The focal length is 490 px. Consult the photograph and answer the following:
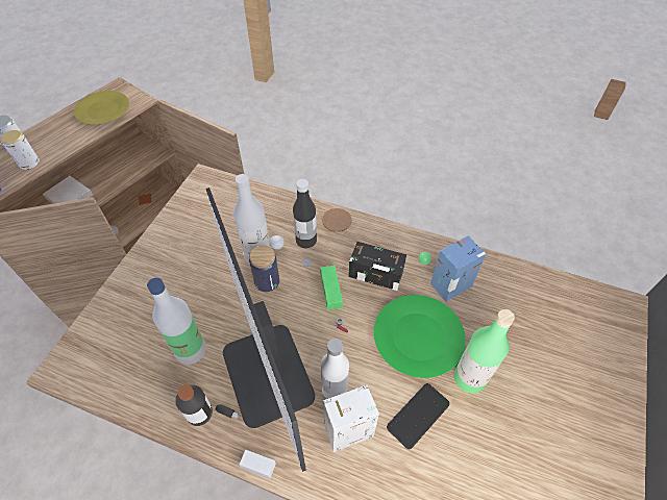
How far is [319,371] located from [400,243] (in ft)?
1.454

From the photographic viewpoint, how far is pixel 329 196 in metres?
2.685

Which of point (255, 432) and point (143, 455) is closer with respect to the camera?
point (255, 432)

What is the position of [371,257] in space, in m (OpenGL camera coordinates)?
(0.098, -0.020, -1.280)

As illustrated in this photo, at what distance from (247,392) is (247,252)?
0.366 metres

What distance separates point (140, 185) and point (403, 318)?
1.624 metres

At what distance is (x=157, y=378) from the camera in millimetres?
1166

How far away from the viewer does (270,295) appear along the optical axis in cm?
130.1

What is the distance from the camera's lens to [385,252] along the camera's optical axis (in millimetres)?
1289

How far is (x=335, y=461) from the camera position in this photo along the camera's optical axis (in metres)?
1.057

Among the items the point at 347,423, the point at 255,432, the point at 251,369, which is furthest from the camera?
the point at 251,369

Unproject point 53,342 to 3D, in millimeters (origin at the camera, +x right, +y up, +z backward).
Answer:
(-1229, -405, -2172)

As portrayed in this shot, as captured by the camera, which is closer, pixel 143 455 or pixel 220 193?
pixel 220 193

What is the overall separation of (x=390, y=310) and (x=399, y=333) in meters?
0.064

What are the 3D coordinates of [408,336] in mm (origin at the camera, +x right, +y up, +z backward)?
(185, -216, -1227)

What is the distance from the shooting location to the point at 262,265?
47.50 inches

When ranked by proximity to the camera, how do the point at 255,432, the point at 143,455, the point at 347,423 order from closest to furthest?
the point at 347,423 < the point at 255,432 < the point at 143,455

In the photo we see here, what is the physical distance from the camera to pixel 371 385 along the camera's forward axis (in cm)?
115.7

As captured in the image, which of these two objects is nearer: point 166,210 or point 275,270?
point 275,270

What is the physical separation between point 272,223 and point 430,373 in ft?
2.028

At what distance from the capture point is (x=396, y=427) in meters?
1.092

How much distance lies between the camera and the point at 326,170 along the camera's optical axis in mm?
2802

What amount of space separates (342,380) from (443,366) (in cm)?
27.3
